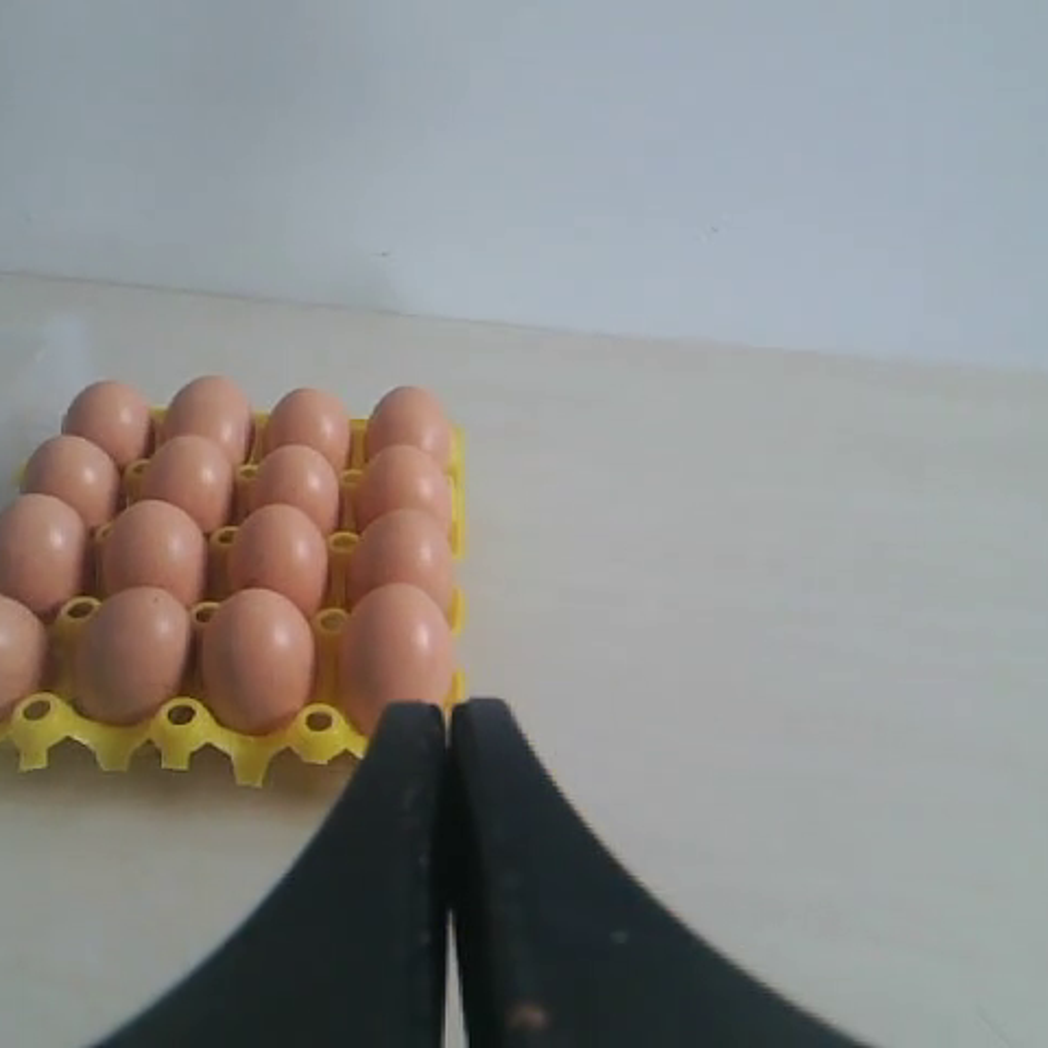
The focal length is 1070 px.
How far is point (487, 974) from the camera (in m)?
0.076
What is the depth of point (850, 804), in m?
0.413
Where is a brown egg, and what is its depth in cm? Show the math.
Position in the image: (398, 642)
Edges: (338, 675), (449, 628)
Size in pixels = √((449 - 338)² + (675 - 628)²) = 121 px
Actual size ≈ 4.4 cm
Distance from the camera = focal length · actual size / size in pixels = 1070 · 4.4 / 121 = 38.9 cm
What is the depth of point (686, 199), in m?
0.680
